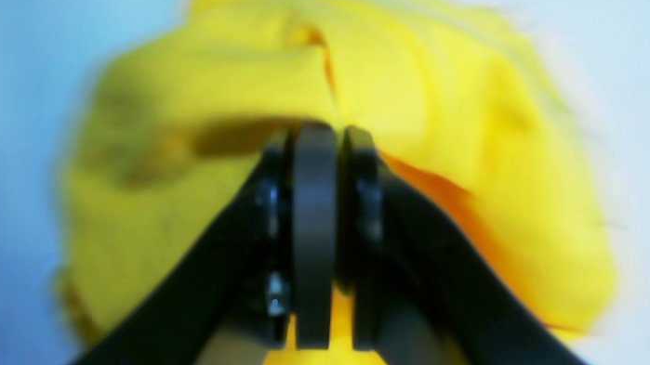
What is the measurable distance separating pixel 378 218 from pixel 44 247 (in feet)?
0.724

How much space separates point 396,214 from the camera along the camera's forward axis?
9.0 centimetres

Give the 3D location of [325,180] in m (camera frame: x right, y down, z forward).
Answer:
(0.000, 0.000, 0.094)

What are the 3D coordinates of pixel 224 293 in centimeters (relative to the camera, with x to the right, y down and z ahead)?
(-1.4, 1.6, 7.3)

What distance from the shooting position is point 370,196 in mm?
92

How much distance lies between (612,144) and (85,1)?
32.9 centimetres

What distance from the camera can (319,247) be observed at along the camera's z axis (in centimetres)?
9.2

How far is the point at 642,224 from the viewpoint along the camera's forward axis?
0.997 feet

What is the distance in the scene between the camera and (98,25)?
29.6cm

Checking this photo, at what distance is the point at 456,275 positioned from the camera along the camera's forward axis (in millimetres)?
76

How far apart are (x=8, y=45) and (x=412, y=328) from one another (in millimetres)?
293

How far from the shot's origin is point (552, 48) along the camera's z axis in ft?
1.103

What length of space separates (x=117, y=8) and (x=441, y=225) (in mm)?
277

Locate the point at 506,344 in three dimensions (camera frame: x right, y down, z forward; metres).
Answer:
(0.023, 0.021, 0.063)

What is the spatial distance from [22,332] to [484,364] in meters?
0.244

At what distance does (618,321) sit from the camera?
28.2 cm

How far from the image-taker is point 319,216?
9.2cm
